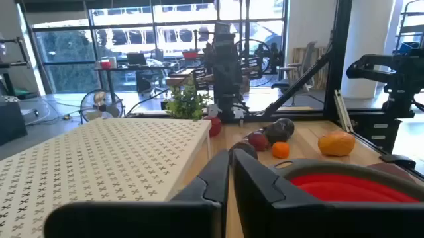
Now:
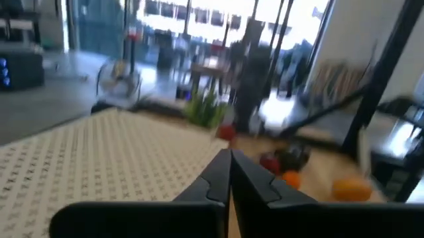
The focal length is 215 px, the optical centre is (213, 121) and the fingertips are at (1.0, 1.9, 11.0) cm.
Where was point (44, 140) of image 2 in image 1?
[39, 150]
